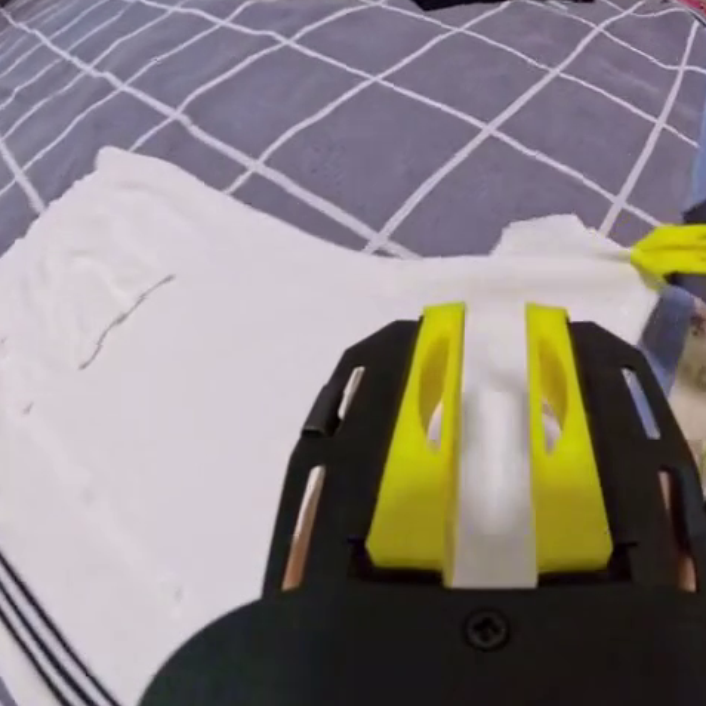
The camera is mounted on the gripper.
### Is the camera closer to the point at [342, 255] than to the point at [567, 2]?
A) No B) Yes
B

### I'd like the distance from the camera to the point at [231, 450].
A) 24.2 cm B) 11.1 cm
A

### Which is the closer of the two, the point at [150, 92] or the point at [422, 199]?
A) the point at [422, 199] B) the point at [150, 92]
A

